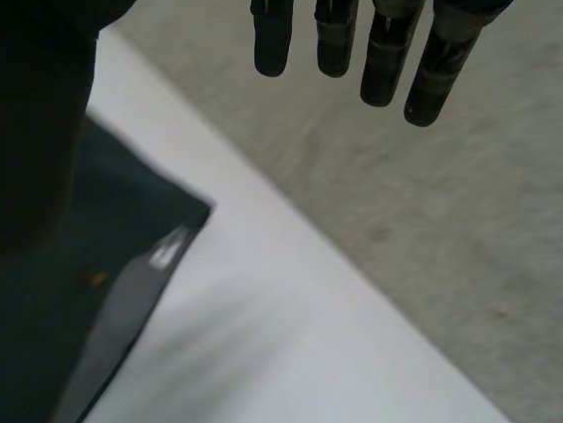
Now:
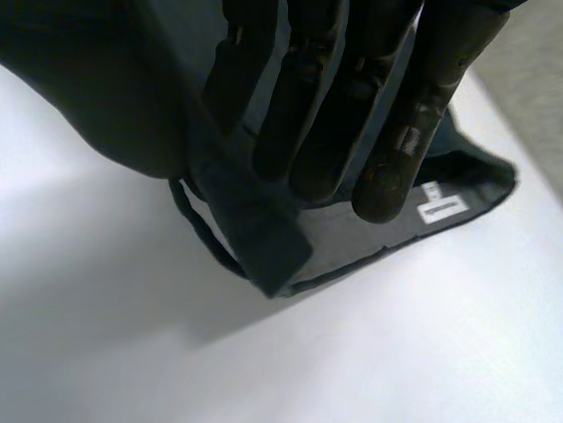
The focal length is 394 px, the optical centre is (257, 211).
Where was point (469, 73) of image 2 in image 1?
[289, 205]
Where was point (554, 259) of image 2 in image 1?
[394, 358]
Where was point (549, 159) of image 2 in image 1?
[369, 266]
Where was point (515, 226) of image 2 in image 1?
[354, 338]
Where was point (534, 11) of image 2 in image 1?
[320, 154]
